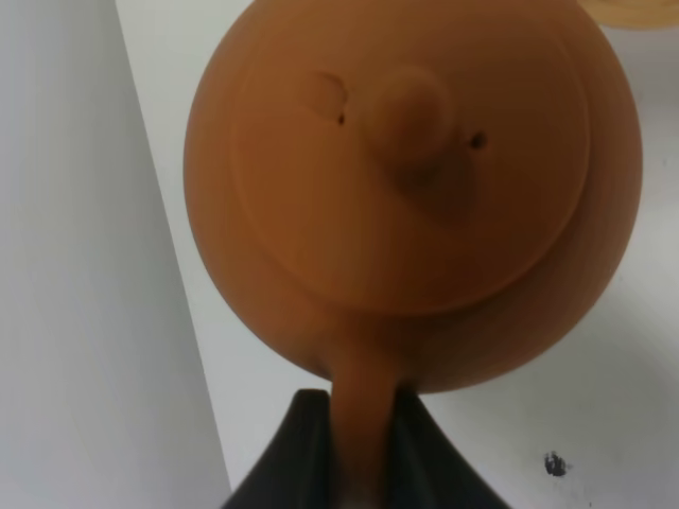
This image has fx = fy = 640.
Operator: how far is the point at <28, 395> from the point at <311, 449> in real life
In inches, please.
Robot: 13.9 in.
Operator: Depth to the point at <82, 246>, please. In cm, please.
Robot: 41.9 cm.
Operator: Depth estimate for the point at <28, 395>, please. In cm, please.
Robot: 39.0 cm.
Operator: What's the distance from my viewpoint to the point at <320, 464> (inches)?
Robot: 3.7 in.
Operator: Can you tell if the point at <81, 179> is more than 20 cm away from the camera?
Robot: Yep.
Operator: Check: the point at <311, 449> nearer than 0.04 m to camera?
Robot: Nope.
